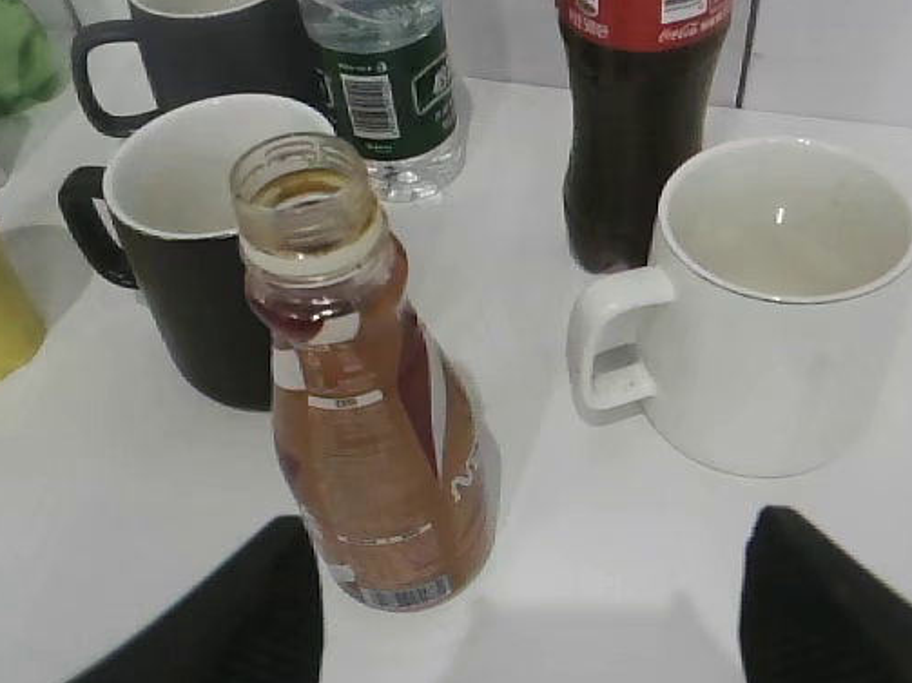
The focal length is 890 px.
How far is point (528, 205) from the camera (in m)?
0.39
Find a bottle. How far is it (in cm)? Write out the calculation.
Pixel: (368, 432)
Endpoints: (275, 386), (442, 355)
Size in pixels = √((442 - 275)² + (386 - 355)²) = 170 px
True size ≈ 4.1 cm
Depth = focal length · true size / size in pixels = 890 · 4.1 / 170 = 21.5 cm
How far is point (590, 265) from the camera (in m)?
0.36
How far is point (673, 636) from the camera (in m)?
0.26
